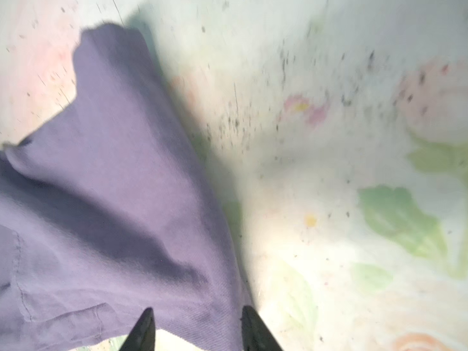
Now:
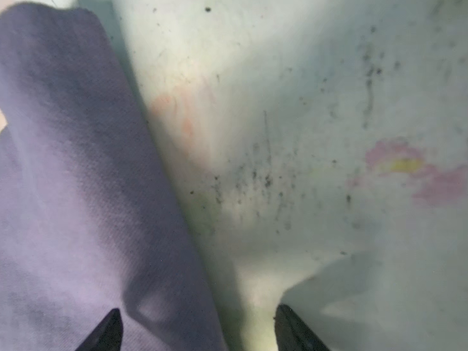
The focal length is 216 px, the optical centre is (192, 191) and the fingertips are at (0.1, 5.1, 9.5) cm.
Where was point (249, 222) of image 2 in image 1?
[226, 148]
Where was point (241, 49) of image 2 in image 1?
[221, 51]
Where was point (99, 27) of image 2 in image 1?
[142, 38]
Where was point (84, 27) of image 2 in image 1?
[137, 38]
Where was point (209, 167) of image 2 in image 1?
[203, 118]
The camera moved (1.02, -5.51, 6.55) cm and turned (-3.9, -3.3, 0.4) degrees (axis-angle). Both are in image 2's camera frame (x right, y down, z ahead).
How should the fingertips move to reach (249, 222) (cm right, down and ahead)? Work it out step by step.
Same point in image 1: (226, 148)
Lens distortion: small
With the camera's turn undone = (226, 148) rotated by (3.9, 3.3, -0.4) degrees = (239, 132)
Parallax in y = 132 - 222 = -90 px
Pixels from centre = 132 - 191 = -59 px
Depth = (focal length * move down - pixels from centre * move ahead) / parallax = (216 * (-5.51) - (-59) * 6.55) / (-90) = (-1190.16 - (-386.45)) / (-90) = -803.71 / (-90) = 8.9 cm
Right of the camera = (x - centre x) * depth / focal length = (249 - 192) * 8.9 / 216 = 2.3 cm
Down from the camera = (y - centre y) * depth / focal length = (222 - 191) * 8.9 / 216 = 1.3 cm
From the fingertips = (right, down, depth) - fingertips = (2.3, 1.3, 8.9) - (0.1, 5.1, 9.5) = (2.2, -3.8, -0.6) cm
Between the fingers? no
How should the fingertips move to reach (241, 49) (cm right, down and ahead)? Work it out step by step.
Same point in image 1: (221, 51)
Lens distortion: small, but non-square pixels can throw off triangulation
Depth ≈ 8.8 cm
Right of the camera ≈ 2.0 cm
Down from the camera ≈ -5.4 cm
From the fingertips = (right, down, depth) - fingertips = (2.0, -5.4, 8.8) - (0.1, 5.1, 9.5) = (1.9, -10.5, -0.7) cm
Between the fingers? no
